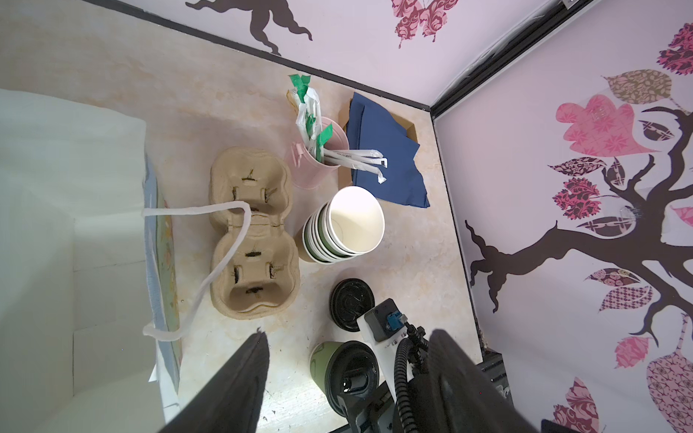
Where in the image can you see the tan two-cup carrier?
(252, 231)

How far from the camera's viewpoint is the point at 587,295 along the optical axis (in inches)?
22.05

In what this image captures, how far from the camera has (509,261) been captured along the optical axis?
701mm

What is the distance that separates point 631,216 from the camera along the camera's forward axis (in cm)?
49.8

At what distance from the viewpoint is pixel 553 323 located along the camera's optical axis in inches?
24.22

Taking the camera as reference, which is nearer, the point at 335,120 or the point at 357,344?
the point at 357,344

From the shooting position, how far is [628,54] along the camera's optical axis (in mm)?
493

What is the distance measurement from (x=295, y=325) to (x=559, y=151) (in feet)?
2.31

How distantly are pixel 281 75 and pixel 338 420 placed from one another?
675 mm

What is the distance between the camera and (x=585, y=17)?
54.8 cm

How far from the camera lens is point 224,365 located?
7.6 cm

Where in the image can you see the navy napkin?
[387, 166]

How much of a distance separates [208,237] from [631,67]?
2.841ft

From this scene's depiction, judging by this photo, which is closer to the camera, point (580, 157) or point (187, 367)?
point (187, 367)

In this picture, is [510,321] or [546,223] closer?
[546,223]

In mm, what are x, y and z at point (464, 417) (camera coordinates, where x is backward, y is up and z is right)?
(-72, -53, 33)

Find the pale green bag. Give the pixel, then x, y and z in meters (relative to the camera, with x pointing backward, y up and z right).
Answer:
(63,224), at (-0.335, -0.009, -0.383)

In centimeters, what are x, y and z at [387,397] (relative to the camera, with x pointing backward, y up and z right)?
(-27.4, -18.1, 4.4)

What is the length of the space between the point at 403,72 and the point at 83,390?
88.6 cm

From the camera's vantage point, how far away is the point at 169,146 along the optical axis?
422mm
